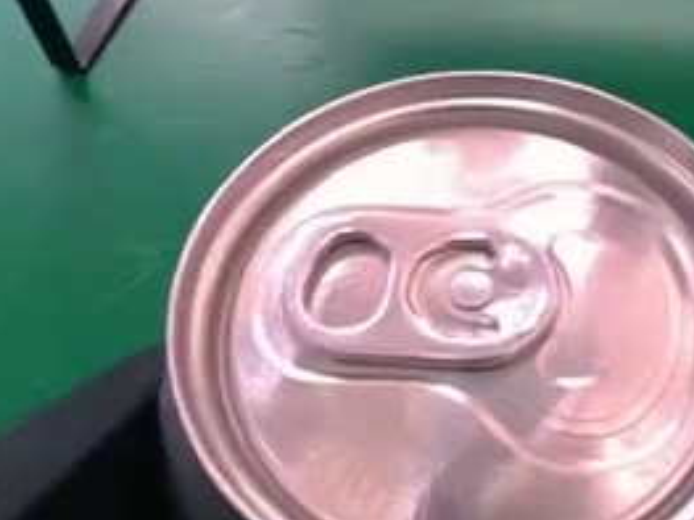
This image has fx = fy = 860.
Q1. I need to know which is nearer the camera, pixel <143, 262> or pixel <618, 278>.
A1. Pixel <618, 278>

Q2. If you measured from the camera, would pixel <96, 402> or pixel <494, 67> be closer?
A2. Pixel <96, 402>

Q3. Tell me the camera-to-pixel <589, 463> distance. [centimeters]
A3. 7.1 cm

